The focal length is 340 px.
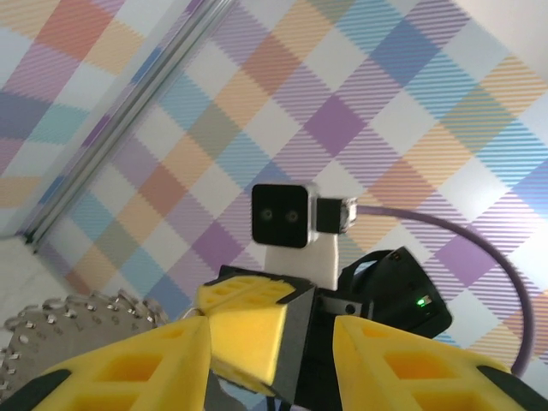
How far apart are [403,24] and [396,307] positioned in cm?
55.6

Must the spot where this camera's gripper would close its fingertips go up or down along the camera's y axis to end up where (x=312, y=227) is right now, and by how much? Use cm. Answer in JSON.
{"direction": "up", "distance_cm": 2.2}

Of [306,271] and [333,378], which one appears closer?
[333,378]

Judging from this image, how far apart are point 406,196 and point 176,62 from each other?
527mm

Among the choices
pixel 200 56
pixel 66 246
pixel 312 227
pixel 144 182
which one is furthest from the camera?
pixel 66 246

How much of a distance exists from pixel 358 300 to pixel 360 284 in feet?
0.22

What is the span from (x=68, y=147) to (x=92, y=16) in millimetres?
285

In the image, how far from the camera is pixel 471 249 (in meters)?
0.62

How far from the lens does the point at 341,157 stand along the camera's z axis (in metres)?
0.65

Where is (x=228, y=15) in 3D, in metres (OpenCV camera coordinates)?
(-0.082, -0.383, 0.669)

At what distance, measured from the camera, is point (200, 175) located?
2.355 ft

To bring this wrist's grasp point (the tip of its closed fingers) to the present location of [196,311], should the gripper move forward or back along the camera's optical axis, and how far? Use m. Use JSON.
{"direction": "forward", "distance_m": 0.050}

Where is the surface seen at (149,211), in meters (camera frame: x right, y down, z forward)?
(-0.269, 0.012, 0.753)

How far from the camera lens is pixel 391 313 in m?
0.25

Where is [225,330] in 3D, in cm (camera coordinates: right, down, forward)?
(-1.8, 5.1, 13.8)

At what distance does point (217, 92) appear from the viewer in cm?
69.1

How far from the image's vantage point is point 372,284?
0.26 meters

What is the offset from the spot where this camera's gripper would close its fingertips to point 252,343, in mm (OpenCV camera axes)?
(-8, 22, 48)

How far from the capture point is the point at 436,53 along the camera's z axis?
0.59 meters

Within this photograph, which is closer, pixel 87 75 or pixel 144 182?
pixel 87 75

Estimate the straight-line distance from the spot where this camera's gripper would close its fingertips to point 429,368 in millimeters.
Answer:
40

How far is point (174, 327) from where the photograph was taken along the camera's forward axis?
0.08 metres

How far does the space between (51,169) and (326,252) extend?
0.68m

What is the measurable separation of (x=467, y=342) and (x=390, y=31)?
1.970 feet

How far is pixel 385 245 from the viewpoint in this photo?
65.1 centimetres

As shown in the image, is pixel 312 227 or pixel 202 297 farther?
pixel 312 227

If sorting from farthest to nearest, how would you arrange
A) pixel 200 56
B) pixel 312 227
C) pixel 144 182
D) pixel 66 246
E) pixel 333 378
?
pixel 66 246
pixel 144 182
pixel 200 56
pixel 312 227
pixel 333 378
